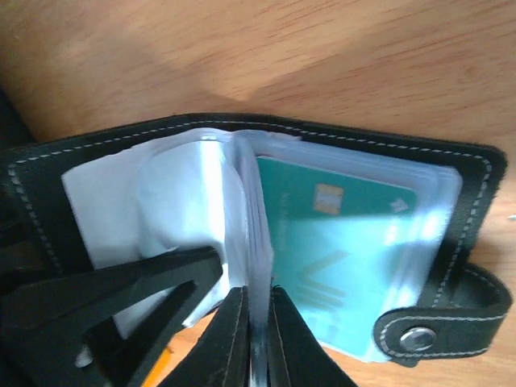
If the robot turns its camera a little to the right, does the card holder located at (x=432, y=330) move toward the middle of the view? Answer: Yes.
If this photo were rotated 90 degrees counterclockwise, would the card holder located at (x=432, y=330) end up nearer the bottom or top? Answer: Top.
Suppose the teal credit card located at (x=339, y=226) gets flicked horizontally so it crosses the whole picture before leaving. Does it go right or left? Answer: Left.
